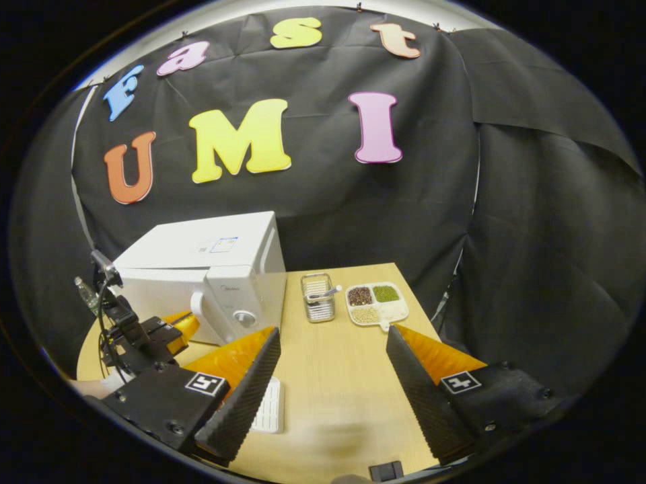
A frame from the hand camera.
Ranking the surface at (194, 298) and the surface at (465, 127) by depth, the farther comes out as the surface at (465, 127).
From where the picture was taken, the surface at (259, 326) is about 39 cm away.
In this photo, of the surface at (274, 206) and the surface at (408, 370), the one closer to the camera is the surface at (408, 370).
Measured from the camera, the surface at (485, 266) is 71 cm away.
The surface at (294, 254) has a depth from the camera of 83 cm.
